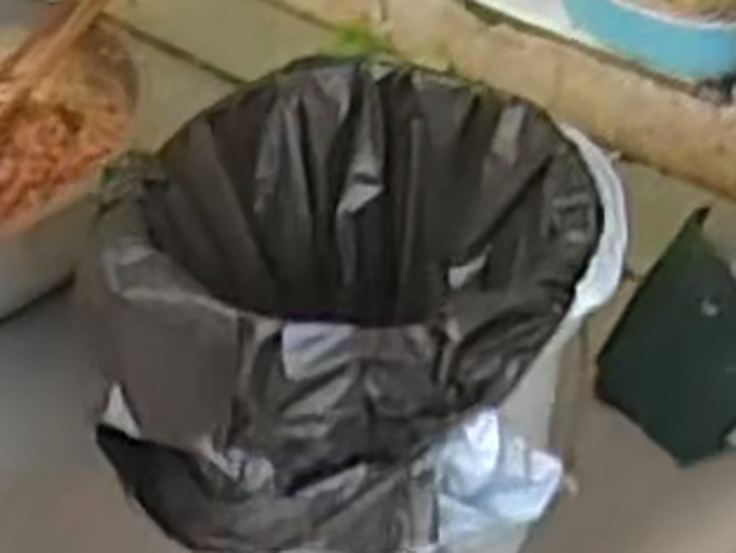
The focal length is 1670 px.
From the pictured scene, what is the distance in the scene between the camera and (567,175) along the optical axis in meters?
0.788

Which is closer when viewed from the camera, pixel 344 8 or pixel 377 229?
pixel 377 229

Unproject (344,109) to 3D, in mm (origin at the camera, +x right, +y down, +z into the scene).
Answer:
(-12, -85, 854)

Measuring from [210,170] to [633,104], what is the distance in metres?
0.287

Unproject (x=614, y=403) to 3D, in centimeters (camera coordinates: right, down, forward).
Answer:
(13.7, 7.1, 95.7)

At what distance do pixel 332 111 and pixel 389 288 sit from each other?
0.351 feet

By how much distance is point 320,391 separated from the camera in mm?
704

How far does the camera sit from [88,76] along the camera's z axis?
1134 mm

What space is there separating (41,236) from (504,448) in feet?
1.250

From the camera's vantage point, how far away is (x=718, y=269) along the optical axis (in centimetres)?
94.5

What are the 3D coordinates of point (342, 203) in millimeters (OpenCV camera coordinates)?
(-14, -38, 873)

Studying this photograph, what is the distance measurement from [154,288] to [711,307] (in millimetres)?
349

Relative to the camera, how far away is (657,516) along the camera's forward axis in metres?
0.914

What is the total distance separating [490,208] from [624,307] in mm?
163

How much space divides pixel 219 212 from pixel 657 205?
0.927 ft

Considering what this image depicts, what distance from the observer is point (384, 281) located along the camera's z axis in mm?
900

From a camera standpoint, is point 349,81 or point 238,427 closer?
point 238,427

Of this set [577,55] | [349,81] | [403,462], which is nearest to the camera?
[403,462]

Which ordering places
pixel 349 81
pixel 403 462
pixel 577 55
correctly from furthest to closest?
pixel 577 55
pixel 349 81
pixel 403 462

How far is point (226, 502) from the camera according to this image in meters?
0.753

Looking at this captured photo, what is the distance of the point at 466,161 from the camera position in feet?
2.852

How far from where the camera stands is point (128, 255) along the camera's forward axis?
737 millimetres
